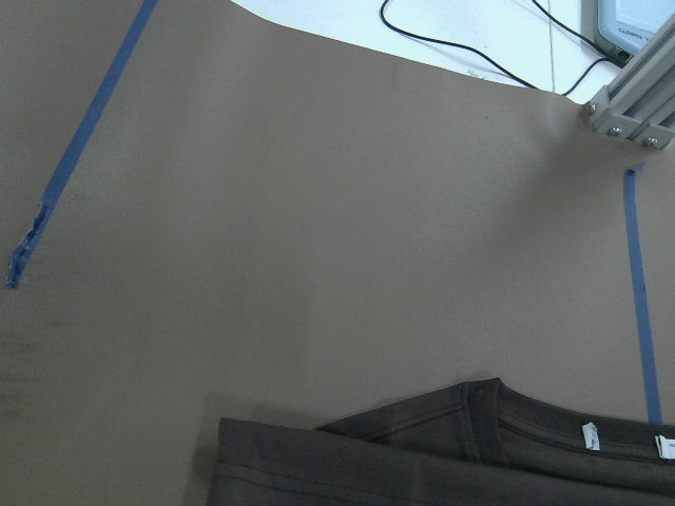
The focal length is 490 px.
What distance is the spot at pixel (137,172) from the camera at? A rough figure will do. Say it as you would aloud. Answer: Three hundred seventeen millimetres.
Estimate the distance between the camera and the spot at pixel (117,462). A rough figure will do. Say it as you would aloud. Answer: Two hundred forty-seven millimetres.
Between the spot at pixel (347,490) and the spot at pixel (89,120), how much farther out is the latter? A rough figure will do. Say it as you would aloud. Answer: Sixty-eight millimetres.
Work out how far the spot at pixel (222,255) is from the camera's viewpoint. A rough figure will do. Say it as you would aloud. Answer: Three hundred four millimetres.
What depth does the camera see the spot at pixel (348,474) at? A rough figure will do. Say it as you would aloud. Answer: Two hundred sixty-three millimetres.
